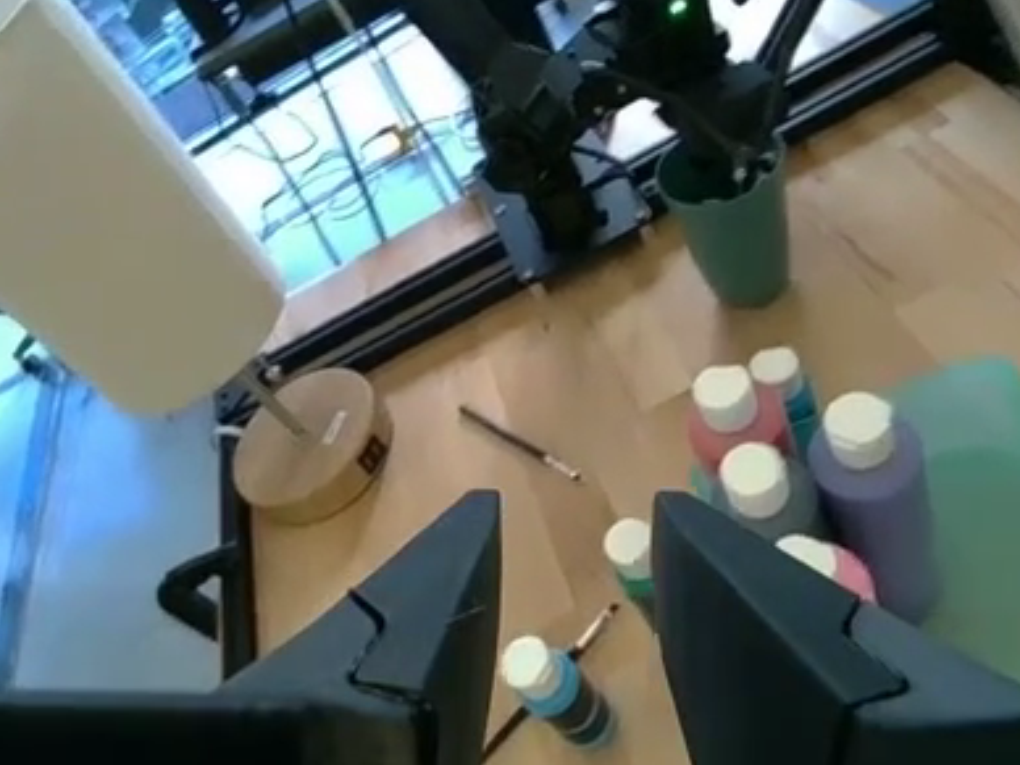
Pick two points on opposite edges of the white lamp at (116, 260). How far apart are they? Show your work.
Real size ≈ 14.2 cm
Edges: (48, 343), (195, 168)
Apparent size = √((195 − 48)² + (343 − 168)²) = 229 px
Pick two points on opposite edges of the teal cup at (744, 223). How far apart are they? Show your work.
Real size ≈ 7.2 cm
Edges: (681, 226), (786, 222)
Apparent size = √((786 − 681)² + (226 − 222)²) = 105 px
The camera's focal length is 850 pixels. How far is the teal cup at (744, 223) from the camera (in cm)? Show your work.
Depth = focal length × real size ÷ apparent size = 850 × 7.2 ÷ 105 = 58.3 cm
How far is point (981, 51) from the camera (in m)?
0.697
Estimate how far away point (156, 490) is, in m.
2.209
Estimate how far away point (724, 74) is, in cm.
50.9
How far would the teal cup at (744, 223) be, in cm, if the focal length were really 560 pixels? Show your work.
Depth = focal length × real size ÷ apparent size = 560 × 7.2 ÷ 105 = 38.4 cm
